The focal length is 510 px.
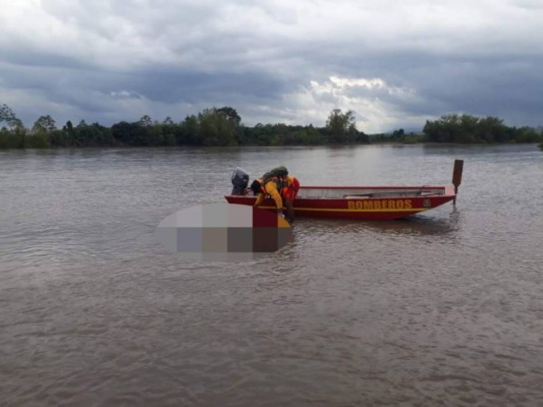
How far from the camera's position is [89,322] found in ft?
24.8

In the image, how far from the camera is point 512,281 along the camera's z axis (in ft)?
30.4

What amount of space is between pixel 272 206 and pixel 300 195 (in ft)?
9.58

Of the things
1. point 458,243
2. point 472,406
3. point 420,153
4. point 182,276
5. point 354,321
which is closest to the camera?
point 472,406

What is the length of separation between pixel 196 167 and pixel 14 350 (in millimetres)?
36915

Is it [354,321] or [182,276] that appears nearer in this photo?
[354,321]

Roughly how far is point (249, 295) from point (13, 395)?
159 inches

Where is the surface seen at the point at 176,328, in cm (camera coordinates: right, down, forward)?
(-137, 179, 733)

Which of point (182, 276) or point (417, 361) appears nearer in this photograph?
point (417, 361)

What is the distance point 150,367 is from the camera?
6.13 metres

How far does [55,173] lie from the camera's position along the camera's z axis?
35719 millimetres

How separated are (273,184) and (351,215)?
271cm

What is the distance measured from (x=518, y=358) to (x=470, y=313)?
153 centimetres

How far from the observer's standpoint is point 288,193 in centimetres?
1579

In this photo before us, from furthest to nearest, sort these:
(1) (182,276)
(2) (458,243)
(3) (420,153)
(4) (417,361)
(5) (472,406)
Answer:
(3) (420,153), (2) (458,243), (1) (182,276), (4) (417,361), (5) (472,406)

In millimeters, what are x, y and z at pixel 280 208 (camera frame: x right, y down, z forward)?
(271, 142, 15250)

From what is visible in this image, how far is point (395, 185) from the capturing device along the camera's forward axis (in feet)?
93.9

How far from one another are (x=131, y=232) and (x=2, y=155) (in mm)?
55314

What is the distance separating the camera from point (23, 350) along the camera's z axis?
6.64 meters

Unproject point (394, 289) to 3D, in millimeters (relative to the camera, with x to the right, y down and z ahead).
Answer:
(2150, 1506, 8898)

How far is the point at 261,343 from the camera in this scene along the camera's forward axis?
6.78 m

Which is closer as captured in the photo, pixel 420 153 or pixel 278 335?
pixel 278 335

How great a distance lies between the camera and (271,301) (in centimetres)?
841
